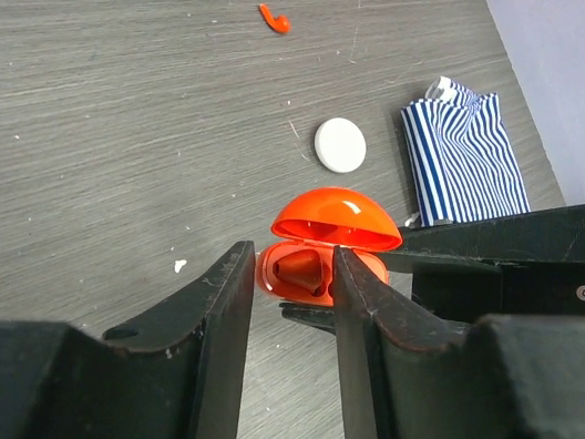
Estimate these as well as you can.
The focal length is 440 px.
Which has the larger depth value, the point at 348,116 or the point at 329,233?
A) the point at 329,233 B) the point at 348,116
B
closer to camera: the point at 243,409 or the point at 219,306?
A) the point at 243,409 B) the point at 219,306
B
How much distance separates the camera from the point at 572,283?
A) 0.05 m B) 0.09 m C) 0.16 m
C
The point at 393,167: more than 0.9 m from the lens or not?
A) Yes B) No
B
Camera distance of the point at 558,179?
A) 0.38 m B) 0.62 m C) 0.24 m D) 0.15 m
B
